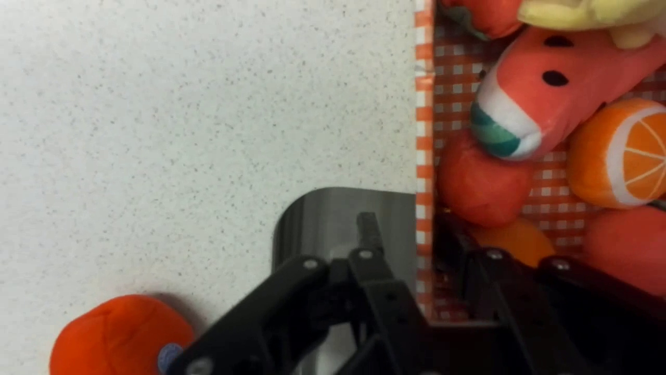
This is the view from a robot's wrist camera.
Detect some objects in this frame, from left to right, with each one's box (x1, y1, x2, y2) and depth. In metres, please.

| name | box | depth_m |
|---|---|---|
| orange-red plush ball | [49, 295, 194, 375] | 0.234 |
| red plush fruit | [437, 130, 534, 227] | 0.181 |
| orange plush fruit | [469, 218, 555, 268] | 0.191 |
| plush watermelon slice | [470, 28, 666, 160] | 0.156 |
| orange plush fruit | [567, 98, 666, 208] | 0.173 |
| orange-red plush ball | [584, 206, 666, 296] | 0.181 |

